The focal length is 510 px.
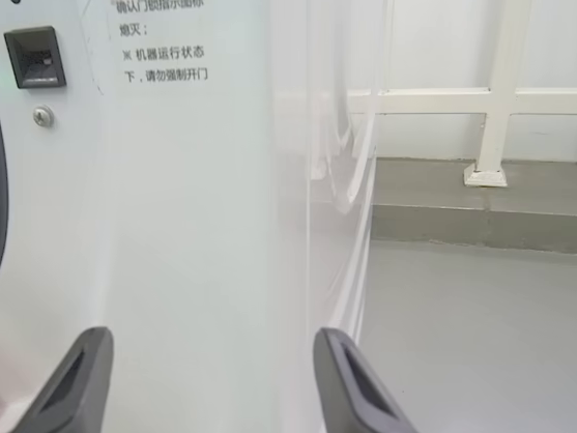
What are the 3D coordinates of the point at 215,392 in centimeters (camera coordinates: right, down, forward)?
(-3.2, 7.9, 22.0)

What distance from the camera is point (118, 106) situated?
0.171 metres

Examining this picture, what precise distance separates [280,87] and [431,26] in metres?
1.007

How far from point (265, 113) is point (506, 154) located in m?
1.106

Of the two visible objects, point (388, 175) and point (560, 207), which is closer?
point (560, 207)

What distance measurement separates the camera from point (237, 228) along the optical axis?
0.599 ft

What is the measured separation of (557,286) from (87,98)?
868 millimetres

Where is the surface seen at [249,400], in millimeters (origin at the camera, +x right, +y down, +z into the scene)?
(-17, 81, 217)

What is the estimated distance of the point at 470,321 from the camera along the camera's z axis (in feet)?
2.611

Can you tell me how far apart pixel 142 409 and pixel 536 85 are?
3.439 feet

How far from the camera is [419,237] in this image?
1.011 meters

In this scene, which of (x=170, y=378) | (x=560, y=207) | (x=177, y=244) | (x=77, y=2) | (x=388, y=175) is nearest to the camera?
(x=77, y=2)

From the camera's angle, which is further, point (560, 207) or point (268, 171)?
point (560, 207)

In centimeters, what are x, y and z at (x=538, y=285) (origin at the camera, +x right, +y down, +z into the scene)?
(39.7, 11.5, 88.9)

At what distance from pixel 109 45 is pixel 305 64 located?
0.067 meters

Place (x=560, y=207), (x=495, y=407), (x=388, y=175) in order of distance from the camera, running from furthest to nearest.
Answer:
(x=388, y=175) → (x=560, y=207) → (x=495, y=407)

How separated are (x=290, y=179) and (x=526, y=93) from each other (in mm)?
939

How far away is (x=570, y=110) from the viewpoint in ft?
3.305

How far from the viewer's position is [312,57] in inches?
7.78

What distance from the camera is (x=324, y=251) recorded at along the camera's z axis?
281 millimetres

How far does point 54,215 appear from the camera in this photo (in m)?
0.220

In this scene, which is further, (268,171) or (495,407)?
(495,407)

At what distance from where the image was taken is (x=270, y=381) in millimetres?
211
